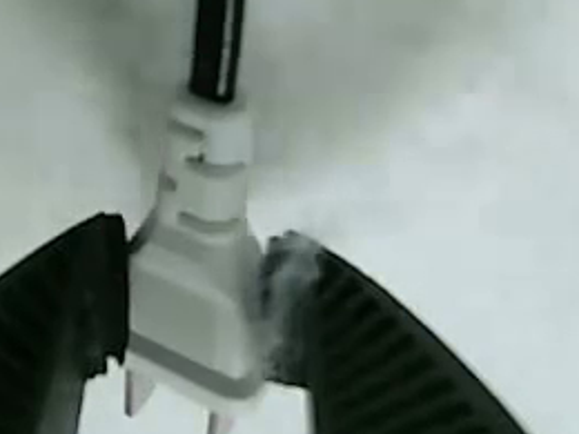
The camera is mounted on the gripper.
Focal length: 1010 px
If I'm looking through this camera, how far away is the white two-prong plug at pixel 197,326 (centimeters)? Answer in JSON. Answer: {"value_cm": 12.8}
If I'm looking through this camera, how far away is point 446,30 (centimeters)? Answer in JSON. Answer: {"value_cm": 12.3}
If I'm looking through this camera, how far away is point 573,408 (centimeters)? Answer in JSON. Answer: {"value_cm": 16.3}
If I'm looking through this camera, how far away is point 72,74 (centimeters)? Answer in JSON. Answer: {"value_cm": 13.2}
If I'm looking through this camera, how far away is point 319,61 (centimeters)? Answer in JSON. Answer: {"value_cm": 12.8}
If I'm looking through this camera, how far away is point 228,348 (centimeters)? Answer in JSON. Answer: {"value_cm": 12.8}
